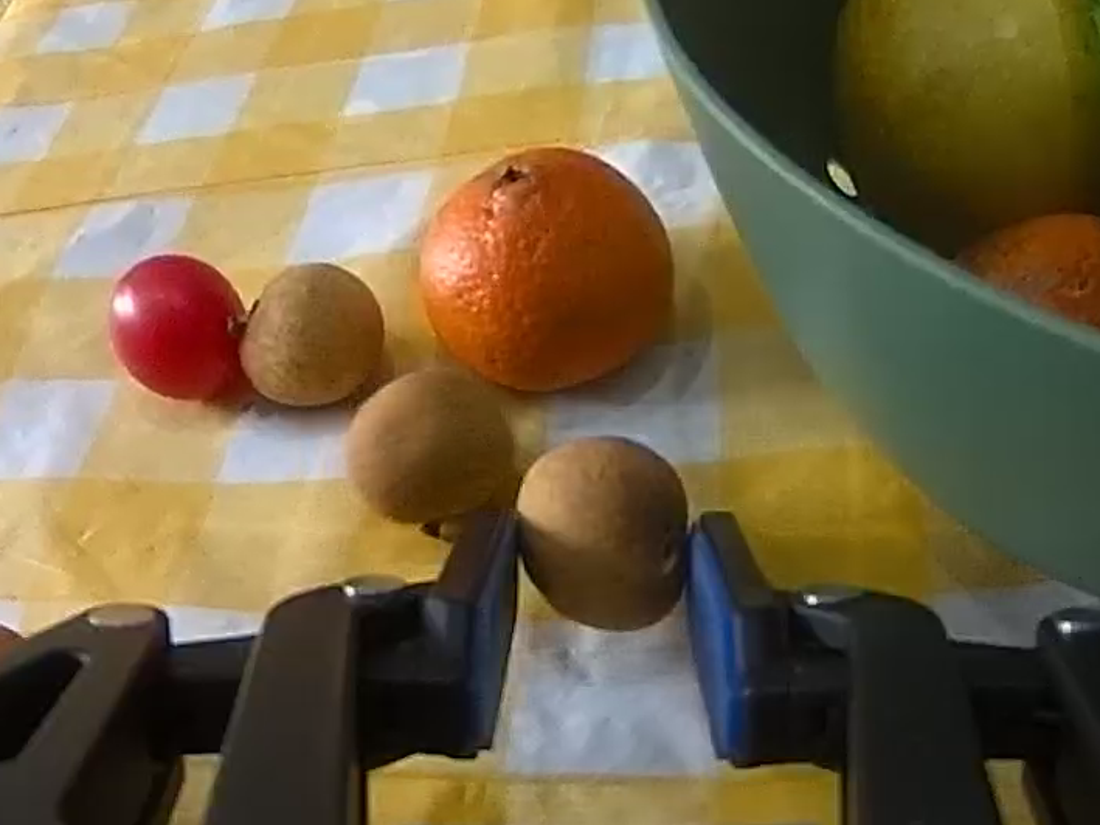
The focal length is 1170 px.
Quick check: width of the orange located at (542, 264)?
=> 43 mm
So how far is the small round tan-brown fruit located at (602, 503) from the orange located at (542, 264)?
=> 65 mm
